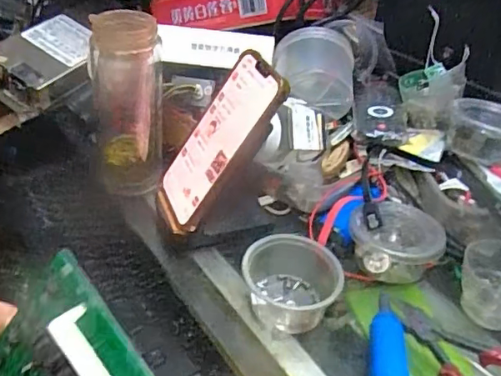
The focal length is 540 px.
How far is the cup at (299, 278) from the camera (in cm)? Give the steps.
Edge pixels: (243, 280), (345, 280)
True size across the view: about 8.1 cm
Size in pixels = 345 - 243 = 102 px
Distance = focal length * true size / size in pixels = 540 * 8.1 / 102 = 42.9 cm
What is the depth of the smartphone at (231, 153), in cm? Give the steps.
Edge pixels: (270, 65), (167, 227)
True size across the view: about 17.1 cm
Size in pixels = sqrt((270 - 167)^2 + (227 - 65)^2) = 192 px
Distance = focal length * true size / size in pixels = 540 * 17.1 / 192 = 48.1 cm
